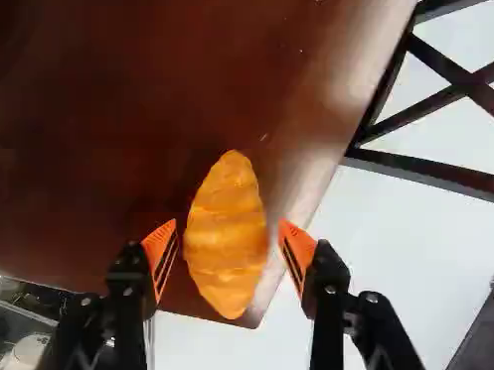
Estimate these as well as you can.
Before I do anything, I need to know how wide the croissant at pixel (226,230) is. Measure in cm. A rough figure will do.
6
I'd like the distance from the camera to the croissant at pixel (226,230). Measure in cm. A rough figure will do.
17
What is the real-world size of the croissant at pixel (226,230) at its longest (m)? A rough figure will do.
0.13
